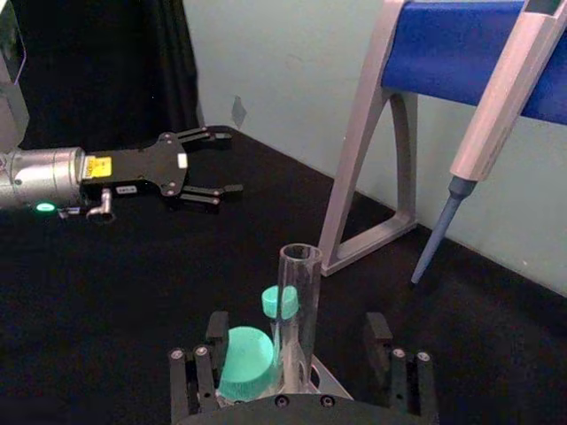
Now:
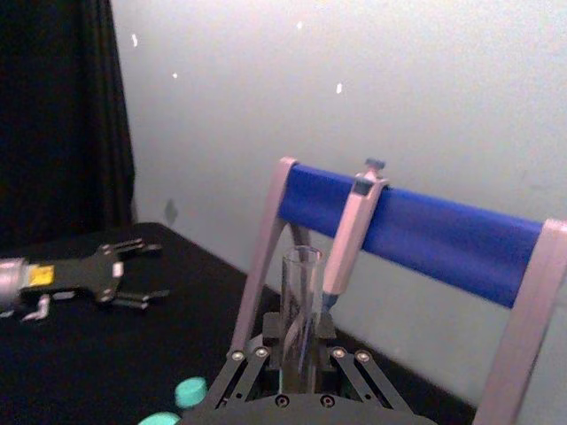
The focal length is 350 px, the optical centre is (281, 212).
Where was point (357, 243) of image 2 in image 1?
[522, 98]
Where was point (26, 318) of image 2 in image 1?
[91, 212]
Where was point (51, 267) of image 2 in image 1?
[110, 158]
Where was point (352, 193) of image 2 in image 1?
[522, 15]
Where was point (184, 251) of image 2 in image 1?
[256, 153]
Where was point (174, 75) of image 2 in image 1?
out of view
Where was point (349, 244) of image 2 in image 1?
[508, 103]
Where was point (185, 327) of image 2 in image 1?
[262, 230]
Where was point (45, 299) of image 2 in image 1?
[107, 193]
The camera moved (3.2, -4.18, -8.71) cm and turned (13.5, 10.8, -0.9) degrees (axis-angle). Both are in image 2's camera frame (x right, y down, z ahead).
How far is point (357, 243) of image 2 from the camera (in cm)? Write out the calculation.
Match in image 1: (522, 98)
Lens distortion: small
Without the rotation = (522, 98) rotated by (-13.5, -10.8, 0.9) degrees = (428, 194)
Disparity in x = 428 - 357 = 71 px
Pixels from centre = 428 - 281 = 147 px
Depth = (focal length × move right - pixels from centre × move ahead) / disparity = (350 × 3.2 - 147 × (-8.71)) / 71 = (1120 - (-1280.37)) / 71 = 2400.37 / 71 = 33.8 cm
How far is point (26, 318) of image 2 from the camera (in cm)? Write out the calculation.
Match in image 1: (91, 212)
Lens distortion: small
Without the rotation = (91, 212) rotated by (-13.5, -10.8, 0.9) degrees = (-14, 298)
Disparity in x = -14 - 26 = -40 px
Pixels from centre = -14 - 281 = -295 px
Depth = (focal length × move right - pixels from centre × move ahead) / disparity = (350 × 3.2 - (-295) × (-8.71)) / (-40) = (1120 - 2569.45) / (-40) = -1449.45 / (-40) = 36.2 cm
